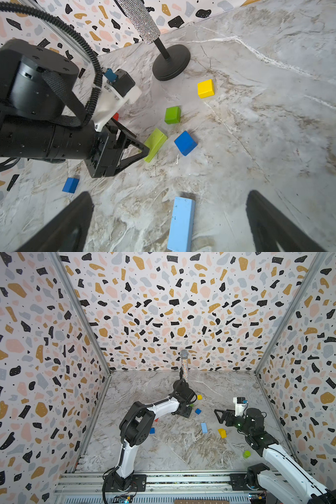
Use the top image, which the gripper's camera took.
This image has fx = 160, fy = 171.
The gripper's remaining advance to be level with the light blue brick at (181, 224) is 2.8in.
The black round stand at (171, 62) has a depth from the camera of 17.1in.
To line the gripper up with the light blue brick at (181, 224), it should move 0.7in to the right and 6.0in down.
